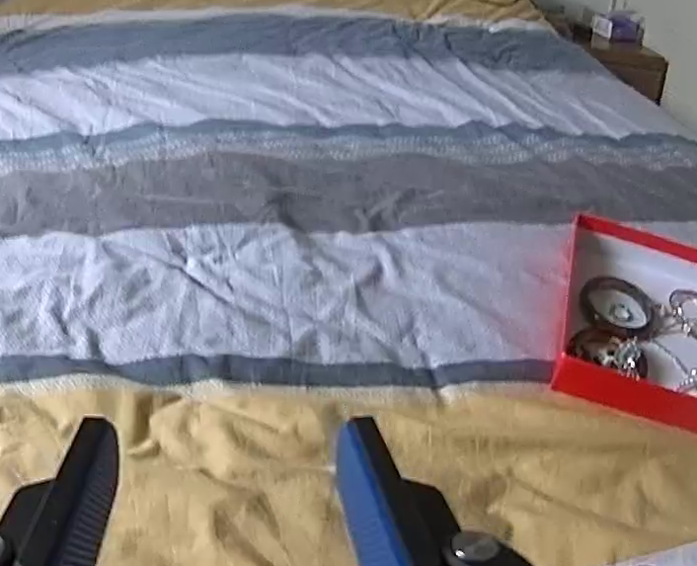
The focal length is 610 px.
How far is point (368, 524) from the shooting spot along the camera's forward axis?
0.099m

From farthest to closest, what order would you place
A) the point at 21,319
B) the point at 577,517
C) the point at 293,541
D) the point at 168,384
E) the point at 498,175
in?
the point at 498,175 → the point at 21,319 → the point at 168,384 → the point at 577,517 → the point at 293,541

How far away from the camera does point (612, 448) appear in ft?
1.289

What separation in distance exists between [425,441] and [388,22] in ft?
3.825

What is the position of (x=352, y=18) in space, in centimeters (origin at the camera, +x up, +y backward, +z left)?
(61.6, -133.1, -2.9)

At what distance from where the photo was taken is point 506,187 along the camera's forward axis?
0.680 meters

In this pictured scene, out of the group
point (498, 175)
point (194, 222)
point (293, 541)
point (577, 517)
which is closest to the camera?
point (293, 541)

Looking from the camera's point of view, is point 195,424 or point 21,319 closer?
point 195,424

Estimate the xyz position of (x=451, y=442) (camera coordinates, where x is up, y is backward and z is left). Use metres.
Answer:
(-0.106, -0.398, -0.072)

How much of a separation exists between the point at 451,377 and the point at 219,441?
178 mm

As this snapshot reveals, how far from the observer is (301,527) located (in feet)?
1.077

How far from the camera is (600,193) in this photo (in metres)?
0.684

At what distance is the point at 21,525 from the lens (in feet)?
0.255

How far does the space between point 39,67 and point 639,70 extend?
179.0cm

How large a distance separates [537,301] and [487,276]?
0.053 m

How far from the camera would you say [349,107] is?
84.9 centimetres

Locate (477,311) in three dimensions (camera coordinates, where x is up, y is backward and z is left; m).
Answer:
(-0.024, -0.507, -0.110)

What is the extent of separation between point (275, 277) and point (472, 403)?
0.202 metres

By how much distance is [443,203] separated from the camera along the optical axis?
637 mm

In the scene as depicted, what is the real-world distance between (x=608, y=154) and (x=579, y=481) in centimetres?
56.3

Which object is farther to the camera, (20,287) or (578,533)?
(20,287)

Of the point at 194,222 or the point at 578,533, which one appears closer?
the point at 578,533

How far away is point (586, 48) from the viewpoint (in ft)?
5.738
